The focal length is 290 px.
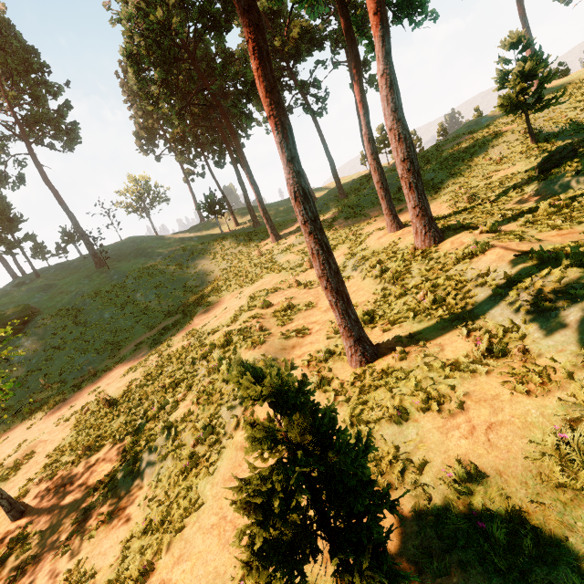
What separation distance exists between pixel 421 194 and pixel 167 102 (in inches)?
1020

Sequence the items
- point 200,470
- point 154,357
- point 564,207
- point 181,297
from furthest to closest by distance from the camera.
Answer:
1. point 181,297
2. point 154,357
3. point 564,207
4. point 200,470

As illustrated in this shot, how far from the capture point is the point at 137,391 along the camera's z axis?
1461 cm

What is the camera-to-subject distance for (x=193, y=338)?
17000 mm

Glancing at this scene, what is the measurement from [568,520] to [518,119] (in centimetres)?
2944

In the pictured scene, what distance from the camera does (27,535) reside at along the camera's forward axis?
9195 millimetres

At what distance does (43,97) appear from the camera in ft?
128

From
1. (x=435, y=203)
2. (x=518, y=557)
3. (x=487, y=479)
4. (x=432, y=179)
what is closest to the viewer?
(x=518, y=557)

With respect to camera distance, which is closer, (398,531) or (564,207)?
(398,531)

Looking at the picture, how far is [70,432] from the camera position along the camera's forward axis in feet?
47.5

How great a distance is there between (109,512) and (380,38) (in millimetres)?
17069

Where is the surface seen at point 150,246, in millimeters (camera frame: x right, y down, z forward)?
(-20470, -6516, 42125)

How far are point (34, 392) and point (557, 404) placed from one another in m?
31.0

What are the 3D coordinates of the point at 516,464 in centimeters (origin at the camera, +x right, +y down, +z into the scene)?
(321, 247, 417)

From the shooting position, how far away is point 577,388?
4590 millimetres

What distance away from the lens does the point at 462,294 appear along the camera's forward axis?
817 cm

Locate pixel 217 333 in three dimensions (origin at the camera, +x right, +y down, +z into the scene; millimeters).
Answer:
(-3808, 2126, 14953)

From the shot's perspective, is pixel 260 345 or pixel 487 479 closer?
pixel 487 479

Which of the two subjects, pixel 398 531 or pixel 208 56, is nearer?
pixel 398 531

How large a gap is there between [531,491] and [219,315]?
15543 millimetres

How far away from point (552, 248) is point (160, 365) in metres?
16.9

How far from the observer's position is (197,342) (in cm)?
1538

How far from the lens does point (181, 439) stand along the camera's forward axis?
8.92 metres
